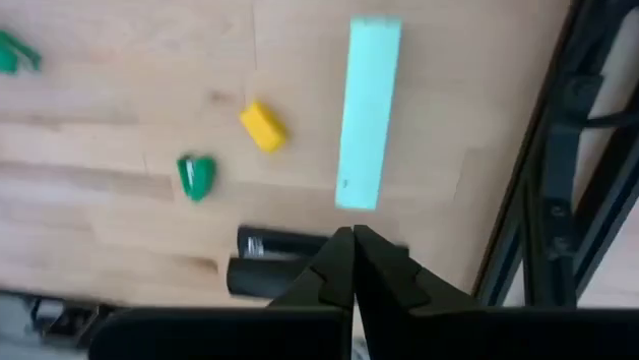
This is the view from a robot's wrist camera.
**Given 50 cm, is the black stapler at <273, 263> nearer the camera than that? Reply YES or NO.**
YES

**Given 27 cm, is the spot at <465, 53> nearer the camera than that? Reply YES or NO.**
YES

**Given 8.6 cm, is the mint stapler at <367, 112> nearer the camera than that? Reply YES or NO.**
NO

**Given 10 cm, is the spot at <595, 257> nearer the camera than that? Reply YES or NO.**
NO

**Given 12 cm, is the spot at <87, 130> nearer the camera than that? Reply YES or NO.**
NO

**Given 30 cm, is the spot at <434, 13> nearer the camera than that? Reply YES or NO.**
YES

